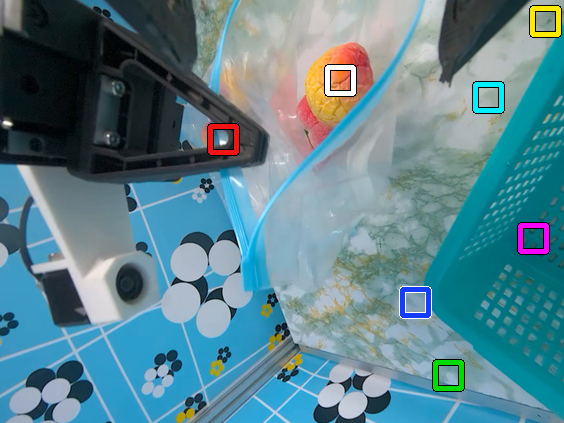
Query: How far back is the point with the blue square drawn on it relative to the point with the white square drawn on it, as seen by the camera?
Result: 15.6 centimeters.
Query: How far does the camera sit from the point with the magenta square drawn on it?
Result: 26.5 centimeters.
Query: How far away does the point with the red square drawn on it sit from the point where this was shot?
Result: 15.5 centimeters.
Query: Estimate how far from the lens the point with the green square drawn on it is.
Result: 38.7 centimeters.
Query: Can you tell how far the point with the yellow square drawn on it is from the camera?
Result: 22.1 centimeters.
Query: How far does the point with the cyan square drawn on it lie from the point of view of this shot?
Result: 26.5 centimeters.
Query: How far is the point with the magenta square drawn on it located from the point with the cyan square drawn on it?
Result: 13.9 centimeters.
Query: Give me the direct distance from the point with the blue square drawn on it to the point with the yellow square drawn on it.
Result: 32.2 centimeters.
